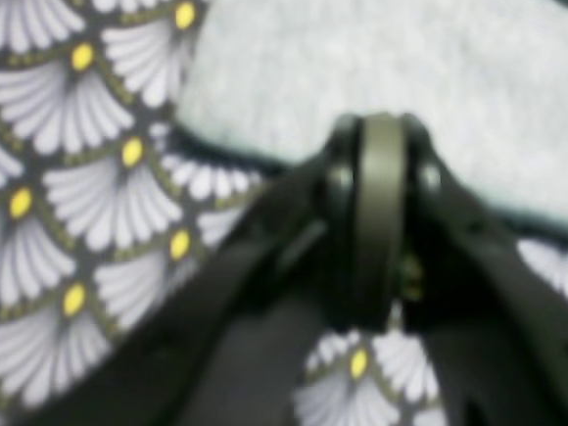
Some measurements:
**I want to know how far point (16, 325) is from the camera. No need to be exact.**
about 14 centimeters

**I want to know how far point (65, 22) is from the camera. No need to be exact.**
about 14 centimeters

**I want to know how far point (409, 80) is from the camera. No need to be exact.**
about 15 centimeters

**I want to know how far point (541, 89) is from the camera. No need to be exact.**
about 16 centimeters

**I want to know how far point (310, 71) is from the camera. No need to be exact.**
about 14 centimeters

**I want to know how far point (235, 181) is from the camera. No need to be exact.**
about 15 centimeters

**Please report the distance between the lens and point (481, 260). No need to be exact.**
about 8 centimeters

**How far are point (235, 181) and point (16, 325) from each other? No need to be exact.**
about 6 centimeters

